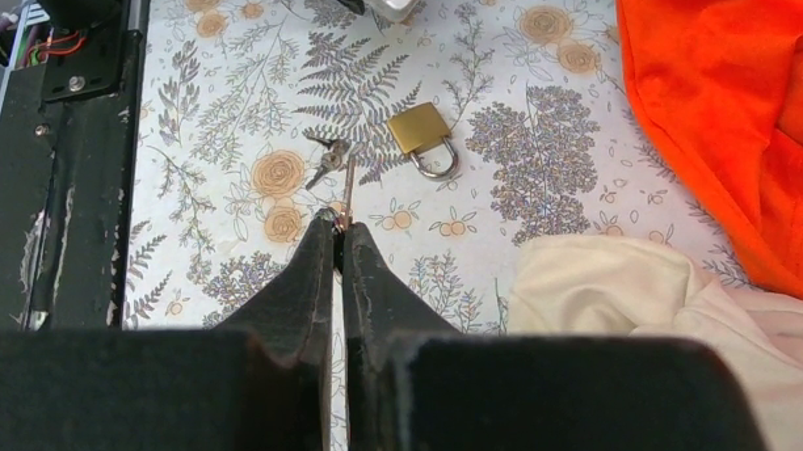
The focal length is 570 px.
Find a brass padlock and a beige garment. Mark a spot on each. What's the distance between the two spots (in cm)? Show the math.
Brass padlock: at (417, 126), depth: about 40.2 cm
Beige garment: at (618, 286), depth: about 27.4 cm
Difference across the image: about 11.8 cm
Depth difference = 40.2 - 27.4 = 12.8 cm
Distance = sqrt(difference across the image^2 + depth difference^2) = sqrt(11.8^2 + 12.8^2) = 17.4 cm
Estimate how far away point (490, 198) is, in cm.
37.8
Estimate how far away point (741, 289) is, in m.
0.297
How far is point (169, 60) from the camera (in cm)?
49.4
